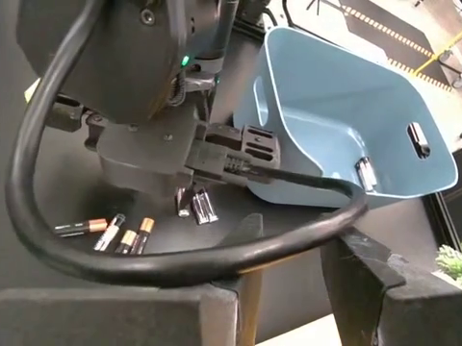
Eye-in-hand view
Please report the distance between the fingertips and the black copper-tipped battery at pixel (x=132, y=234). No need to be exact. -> 0.21m.
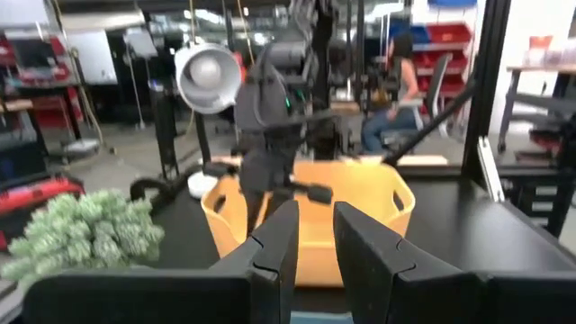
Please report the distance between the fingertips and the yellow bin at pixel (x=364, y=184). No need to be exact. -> 0.44m.
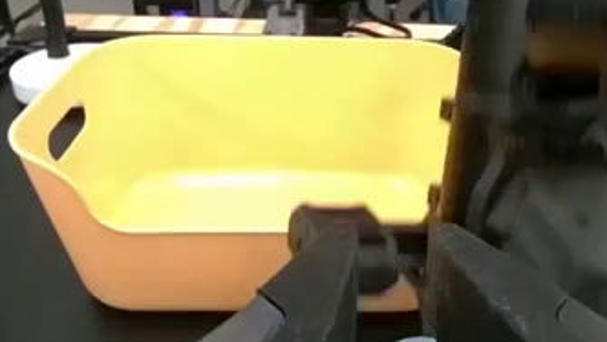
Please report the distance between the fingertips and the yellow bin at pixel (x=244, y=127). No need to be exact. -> 0.41m.
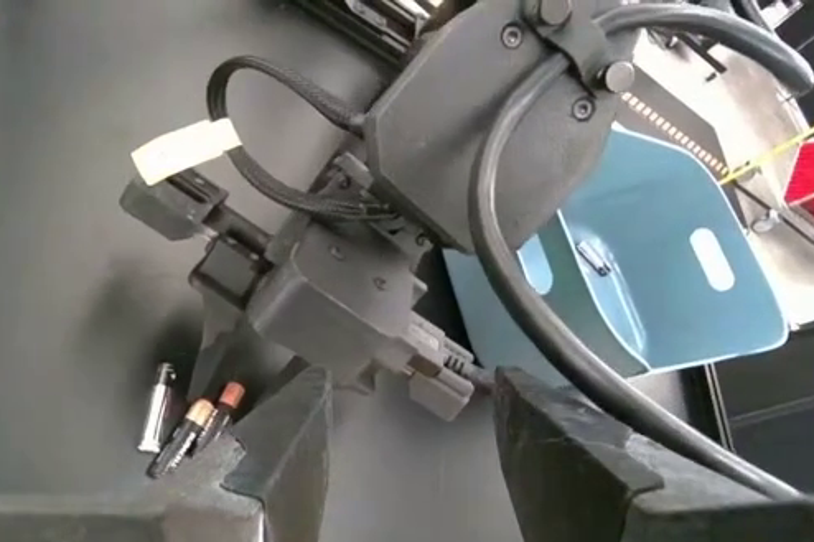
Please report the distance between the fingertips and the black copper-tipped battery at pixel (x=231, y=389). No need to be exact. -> 0.17m.
